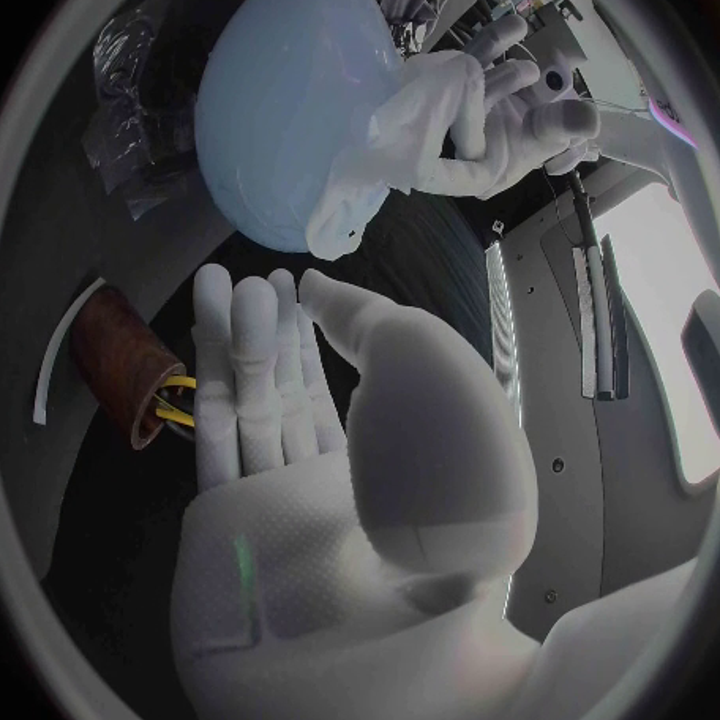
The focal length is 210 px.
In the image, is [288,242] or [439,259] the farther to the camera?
[439,259]

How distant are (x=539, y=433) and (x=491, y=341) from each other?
793mm

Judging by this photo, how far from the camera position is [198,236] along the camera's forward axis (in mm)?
231

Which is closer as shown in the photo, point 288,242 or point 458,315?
point 288,242

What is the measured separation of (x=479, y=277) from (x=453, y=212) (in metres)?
0.721

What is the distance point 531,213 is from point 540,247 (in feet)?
2.245

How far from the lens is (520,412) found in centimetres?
130.8

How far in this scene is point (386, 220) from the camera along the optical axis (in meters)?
1.159

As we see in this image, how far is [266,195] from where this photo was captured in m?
0.111

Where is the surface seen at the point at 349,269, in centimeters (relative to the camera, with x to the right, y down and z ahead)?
(-4.4, -31.5, 88.6)

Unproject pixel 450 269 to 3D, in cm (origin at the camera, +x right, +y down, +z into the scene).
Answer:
(71.5, -56.9, 152.3)

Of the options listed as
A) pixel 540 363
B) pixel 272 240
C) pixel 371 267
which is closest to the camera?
pixel 272 240

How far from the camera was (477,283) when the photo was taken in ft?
6.103

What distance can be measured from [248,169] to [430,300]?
1.218 metres

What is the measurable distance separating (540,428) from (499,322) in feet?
3.114

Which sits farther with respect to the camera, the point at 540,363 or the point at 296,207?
the point at 540,363

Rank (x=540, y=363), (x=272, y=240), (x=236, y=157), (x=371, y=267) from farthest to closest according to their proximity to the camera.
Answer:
1. (x=540, y=363)
2. (x=371, y=267)
3. (x=272, y=240)
4. (x=236, y=157)

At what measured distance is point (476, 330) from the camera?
60.02 inches

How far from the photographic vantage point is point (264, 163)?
98mm

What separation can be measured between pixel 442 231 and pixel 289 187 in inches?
75.91

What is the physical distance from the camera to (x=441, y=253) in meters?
1.502

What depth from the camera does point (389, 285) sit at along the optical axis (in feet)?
3.322

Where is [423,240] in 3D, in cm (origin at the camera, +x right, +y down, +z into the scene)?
(45.5, -67.5, 137.5)
